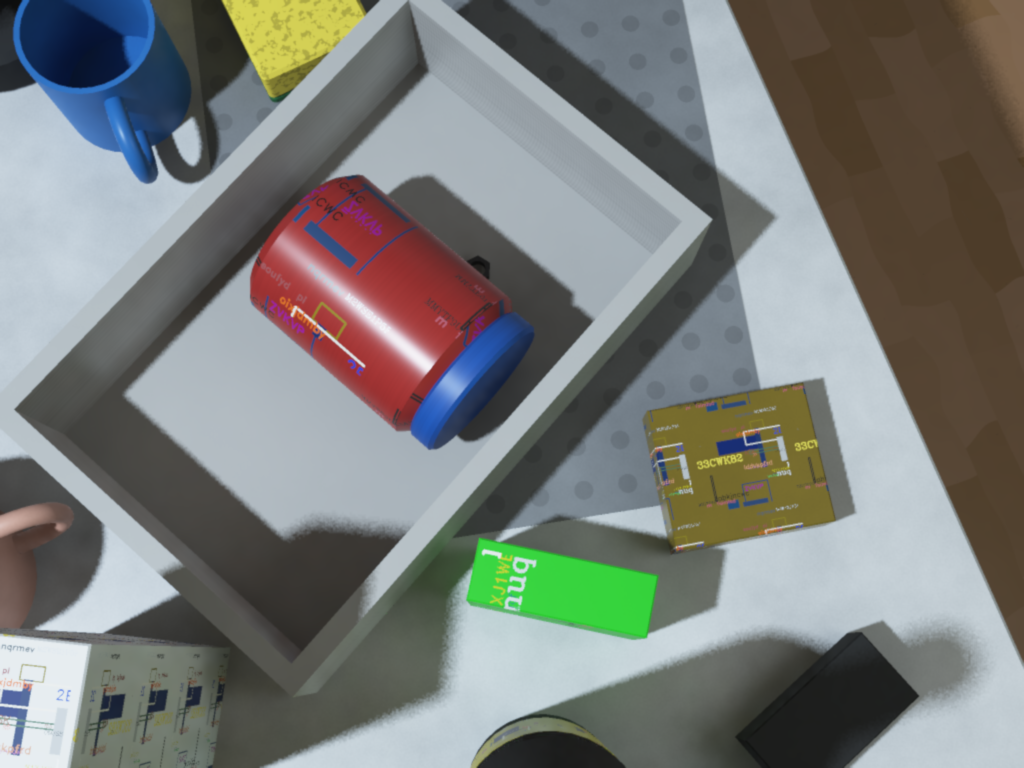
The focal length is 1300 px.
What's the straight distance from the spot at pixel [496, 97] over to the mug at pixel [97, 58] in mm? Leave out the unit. 231
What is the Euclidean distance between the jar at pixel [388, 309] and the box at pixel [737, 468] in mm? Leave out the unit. 195
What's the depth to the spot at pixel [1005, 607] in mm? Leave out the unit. 1277
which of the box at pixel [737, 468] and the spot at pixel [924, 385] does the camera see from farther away spot at pixel [924, 385]
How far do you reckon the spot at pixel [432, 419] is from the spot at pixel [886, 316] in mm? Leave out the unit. 839
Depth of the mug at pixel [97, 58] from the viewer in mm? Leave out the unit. 729
